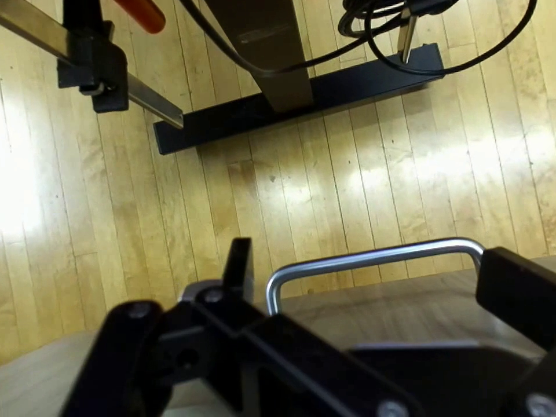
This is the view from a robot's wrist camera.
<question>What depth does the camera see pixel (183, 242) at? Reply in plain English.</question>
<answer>The camera is separated from pixel (183, 242) by 0.986 metres.</answer>
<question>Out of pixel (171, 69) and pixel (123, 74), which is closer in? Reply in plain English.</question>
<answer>Of pixel (171, 69) and pixel (123, 74), nearest the camera position is pixel (123, 74).</answer>
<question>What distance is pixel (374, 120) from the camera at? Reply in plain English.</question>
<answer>Relative to the camera, pixel (374, 120) sits at a depth of 0.925 metres.</answer>
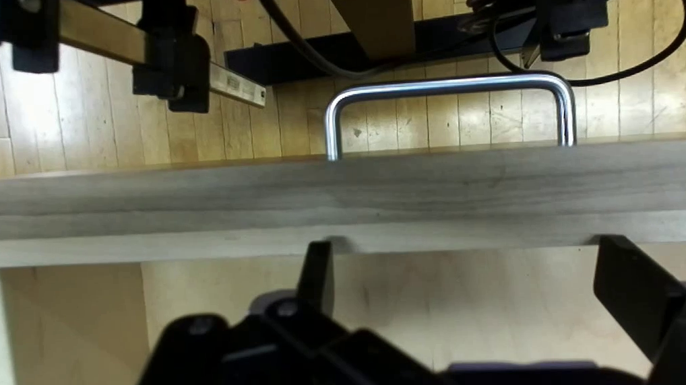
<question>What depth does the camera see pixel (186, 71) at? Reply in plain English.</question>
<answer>The camera is separated from pixel (186, 71) by 0.263 metres.</answer>
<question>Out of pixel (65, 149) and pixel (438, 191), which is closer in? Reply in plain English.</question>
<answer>Of pixel (65, 149) and pixel (438, 191), nearest the camera position is pixel (438, 191).</answer>
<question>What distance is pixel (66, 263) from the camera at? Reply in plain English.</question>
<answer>Relative to the camera, pixel (66, 263) sits at a depth of 0.181 metres.</answer>
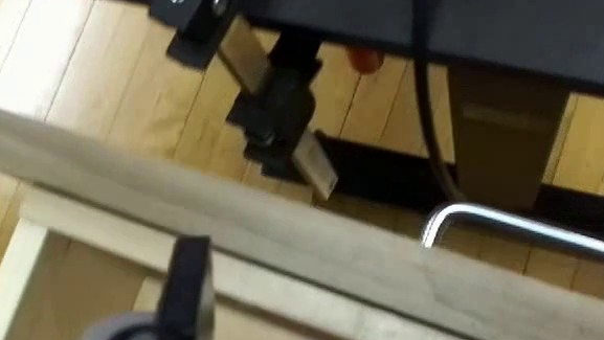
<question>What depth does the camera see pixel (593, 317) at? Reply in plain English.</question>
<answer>The camera is separated from pixel (593, 317) by 0.204 metres.</answer>
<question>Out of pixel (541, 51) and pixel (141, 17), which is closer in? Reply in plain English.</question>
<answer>Of pixel (541, 51) and pixel (141, 17), nearest the camera position is pixel (541, 51).</answer>
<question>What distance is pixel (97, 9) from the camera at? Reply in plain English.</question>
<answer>Relative to the camera, pixel (97, 9) sits at a depth of 1.242 metres.</answer>
